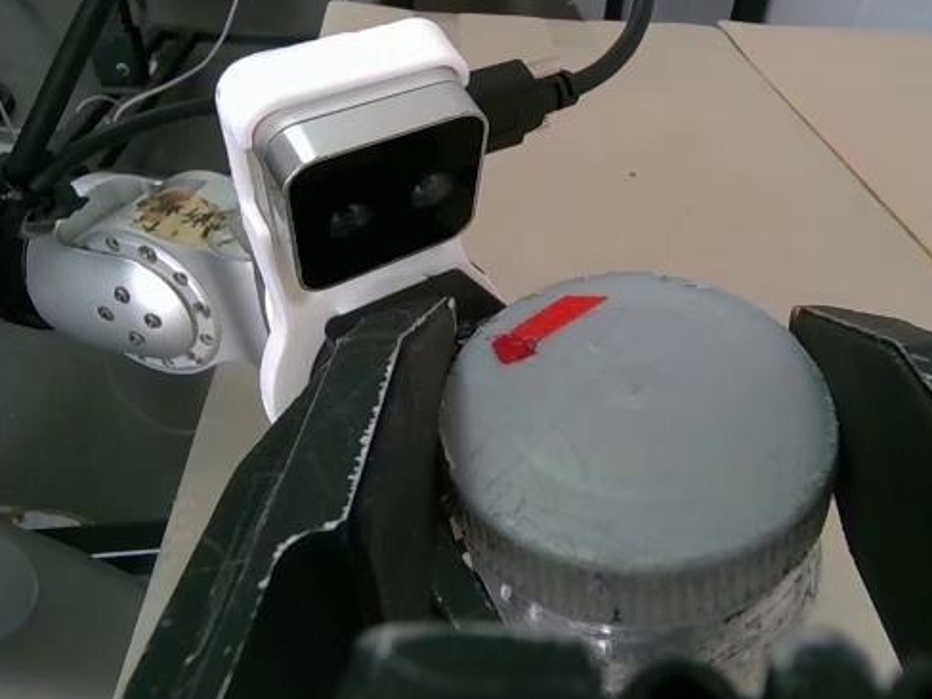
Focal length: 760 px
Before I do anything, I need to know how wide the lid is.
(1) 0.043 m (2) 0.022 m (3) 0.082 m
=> 1
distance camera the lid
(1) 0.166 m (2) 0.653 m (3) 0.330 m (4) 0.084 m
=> 4
